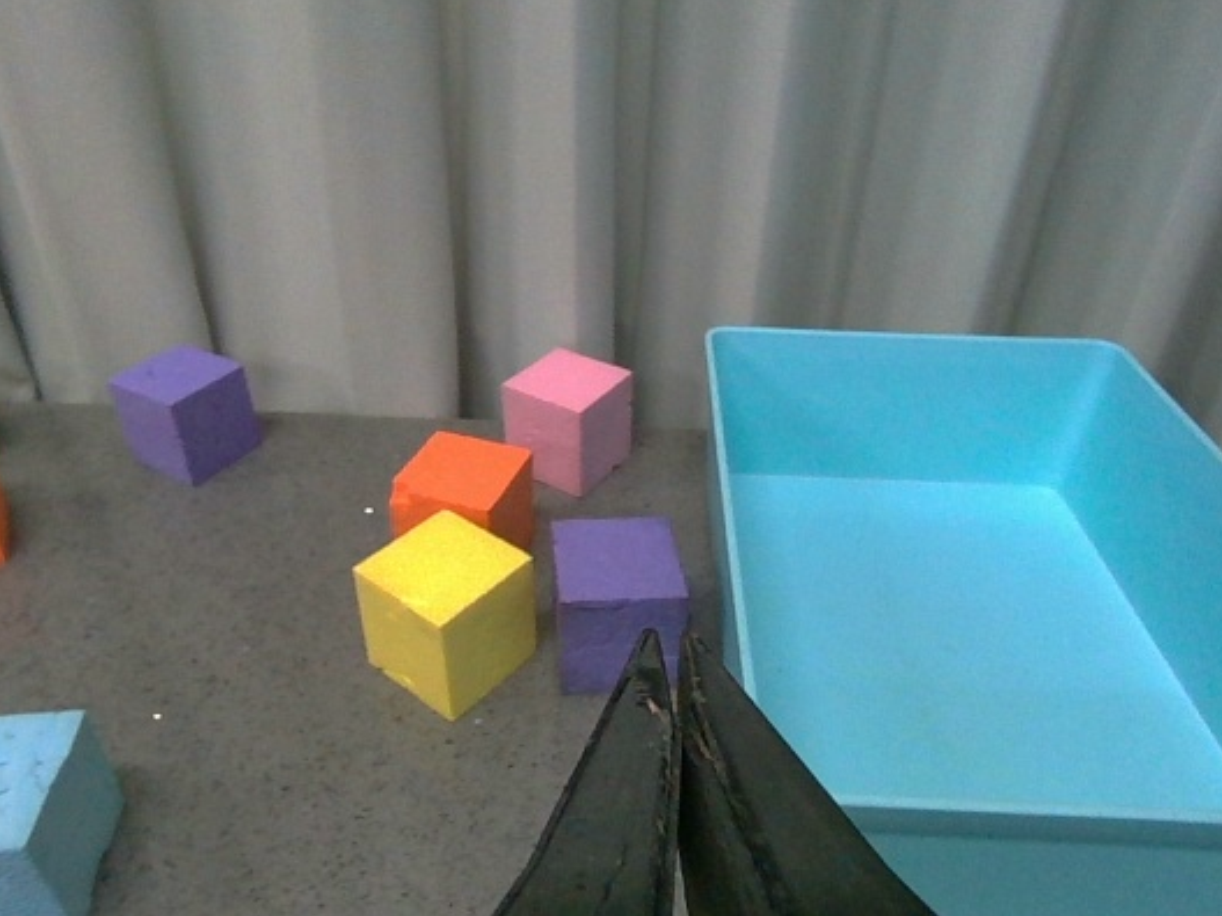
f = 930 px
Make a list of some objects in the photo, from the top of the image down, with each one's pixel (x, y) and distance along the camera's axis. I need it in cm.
- pink cube: [571, 409]; 55.5 cm
- purple cube: [186, 413]; 57.0 cm
- orange cube: [488, 483]; 47.9 cm
- purple cube: [617, 578]; 41.8 cm
- yellow cube: [446, 606]; 39.9 cm

